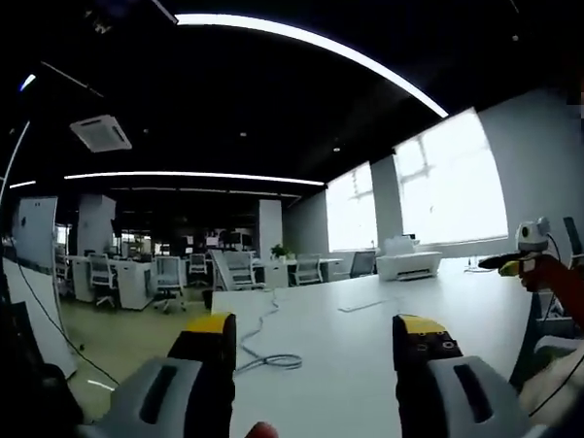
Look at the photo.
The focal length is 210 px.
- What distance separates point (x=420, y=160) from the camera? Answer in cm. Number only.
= 273
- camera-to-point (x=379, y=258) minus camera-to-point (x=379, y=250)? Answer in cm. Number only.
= -186
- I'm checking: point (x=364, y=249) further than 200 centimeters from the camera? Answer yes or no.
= Yes
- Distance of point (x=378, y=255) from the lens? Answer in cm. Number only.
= 297
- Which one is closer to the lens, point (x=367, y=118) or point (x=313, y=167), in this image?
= point (x=367, y=118)
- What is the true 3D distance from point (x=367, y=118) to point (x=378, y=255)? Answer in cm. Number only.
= 214
